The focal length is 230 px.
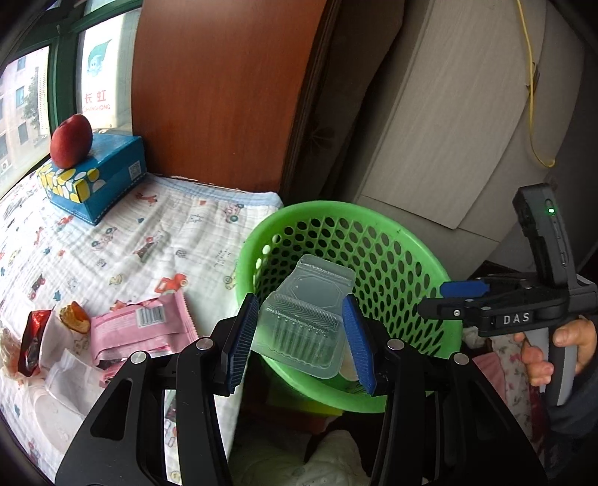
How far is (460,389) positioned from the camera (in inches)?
1.86

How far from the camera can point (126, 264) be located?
0.229 meters

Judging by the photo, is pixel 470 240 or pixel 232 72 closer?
pixel 232 72

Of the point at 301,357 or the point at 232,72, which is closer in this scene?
the point at 301,357

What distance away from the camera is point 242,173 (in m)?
0.360

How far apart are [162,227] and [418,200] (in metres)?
0.628

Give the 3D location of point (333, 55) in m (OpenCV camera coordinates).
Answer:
(0.083, -0.471, 0.439)

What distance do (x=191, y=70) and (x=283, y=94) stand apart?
5.79 inches

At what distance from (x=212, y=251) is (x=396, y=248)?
0.851ft

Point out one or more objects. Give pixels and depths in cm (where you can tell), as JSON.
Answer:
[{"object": "green perforated plastic basket", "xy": [407, 239], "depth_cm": 31.4}, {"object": "clear plastic clamshell box", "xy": [304, 321]}]

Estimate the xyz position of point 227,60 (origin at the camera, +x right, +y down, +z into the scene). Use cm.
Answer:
(-10.2, -24.9, 23.2)

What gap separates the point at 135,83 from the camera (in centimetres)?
24.0

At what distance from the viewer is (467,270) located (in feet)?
2.598

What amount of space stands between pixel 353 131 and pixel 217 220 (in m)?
0.582

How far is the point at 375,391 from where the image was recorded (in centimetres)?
6.1

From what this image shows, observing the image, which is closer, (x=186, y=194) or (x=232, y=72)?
(x=232, y=72)

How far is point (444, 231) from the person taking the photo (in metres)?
0.662

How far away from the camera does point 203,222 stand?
0.301 metres
